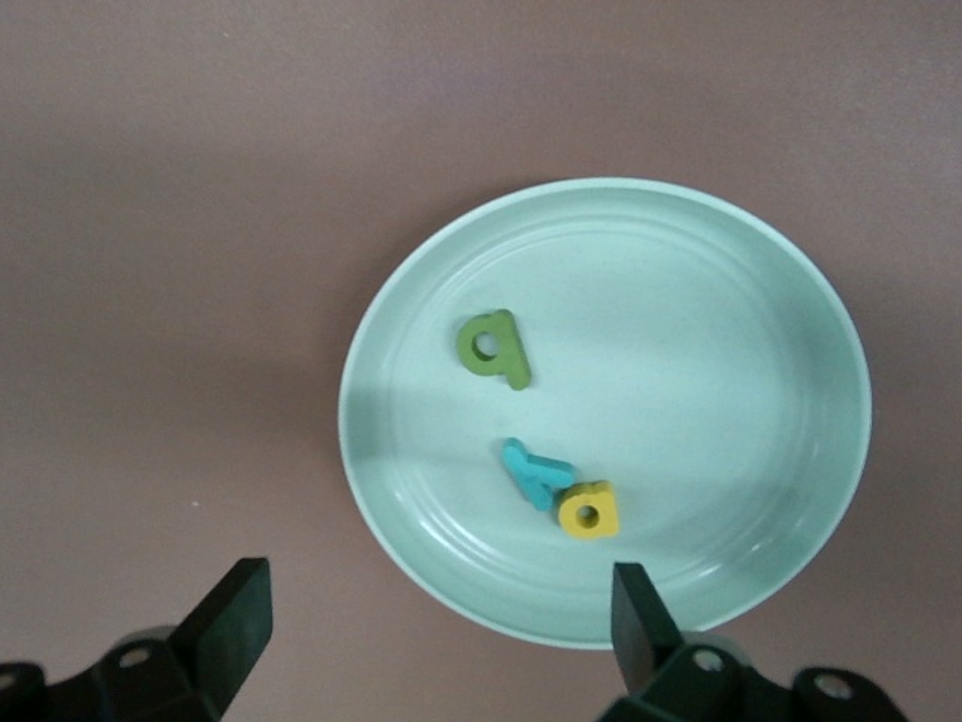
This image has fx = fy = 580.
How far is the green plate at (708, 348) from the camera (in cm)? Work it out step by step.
True span ~ 19.4 cm
Opposite edges: (344, 459), (865, 363)
Span in the image = sqrt((865 - 344)**2 + (459 - 363)**2) = 530 px
Depth = focal length * true span / span in the image = 580 * 19.4 / 530 = 21.2 cm
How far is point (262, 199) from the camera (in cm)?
22.6
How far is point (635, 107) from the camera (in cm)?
20.2
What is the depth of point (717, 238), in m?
0.199
